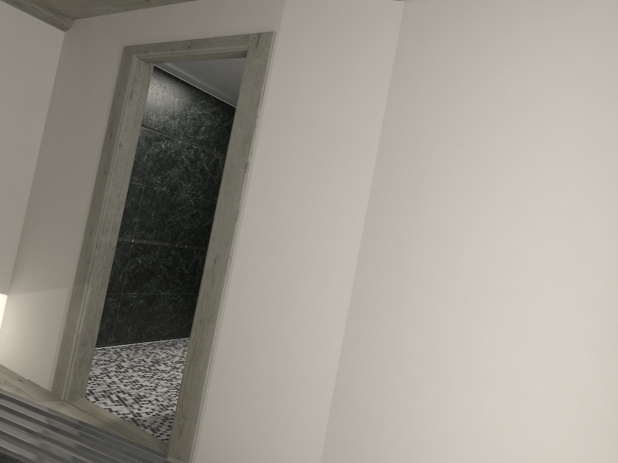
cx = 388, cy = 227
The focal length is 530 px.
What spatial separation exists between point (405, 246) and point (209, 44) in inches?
74.2

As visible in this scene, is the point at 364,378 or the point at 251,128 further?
the point at 251,128

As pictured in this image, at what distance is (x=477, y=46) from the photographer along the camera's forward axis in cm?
250

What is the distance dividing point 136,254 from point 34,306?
1388 millimetres

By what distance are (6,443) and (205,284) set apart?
55.2 inches

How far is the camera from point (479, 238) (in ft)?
7.75

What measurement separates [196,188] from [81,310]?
2.53 m

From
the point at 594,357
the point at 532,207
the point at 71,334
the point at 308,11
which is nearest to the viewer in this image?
the point at 594,357

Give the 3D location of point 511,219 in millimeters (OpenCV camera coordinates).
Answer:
(538, -34, 2299)

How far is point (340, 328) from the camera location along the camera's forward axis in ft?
8.77

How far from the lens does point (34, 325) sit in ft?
12.9

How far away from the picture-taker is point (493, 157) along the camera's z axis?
7.81ft

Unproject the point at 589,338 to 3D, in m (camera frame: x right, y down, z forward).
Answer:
(0.79, 0.44, 2.07)

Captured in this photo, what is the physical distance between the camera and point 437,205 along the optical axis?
249cm

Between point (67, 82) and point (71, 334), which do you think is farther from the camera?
point (67, 82)

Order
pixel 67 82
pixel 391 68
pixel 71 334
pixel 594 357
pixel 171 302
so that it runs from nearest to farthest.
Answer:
pixel 594 357 < pixel 391 68 < pixel 71 334 < pixel 67 82 < pixel 171 302

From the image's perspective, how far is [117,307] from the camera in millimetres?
5193

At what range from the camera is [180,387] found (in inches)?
119

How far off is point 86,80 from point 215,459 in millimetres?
2998

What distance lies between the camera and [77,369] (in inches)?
143

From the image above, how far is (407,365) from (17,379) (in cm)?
314

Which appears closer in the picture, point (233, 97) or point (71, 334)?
point (71, 334)

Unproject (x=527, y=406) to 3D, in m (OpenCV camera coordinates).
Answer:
(0.57, 0.73, 2.16)
